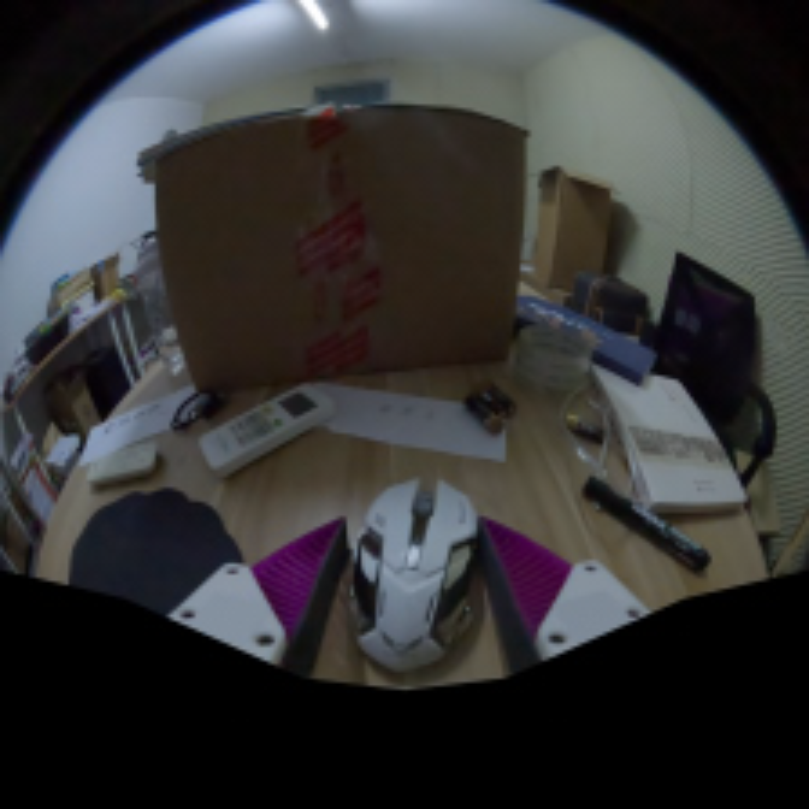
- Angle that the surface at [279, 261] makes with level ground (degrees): 90 deg
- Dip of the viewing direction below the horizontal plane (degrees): 36 deg
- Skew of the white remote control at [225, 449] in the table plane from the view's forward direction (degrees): 46 deg
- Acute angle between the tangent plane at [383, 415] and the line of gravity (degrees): 89 deg
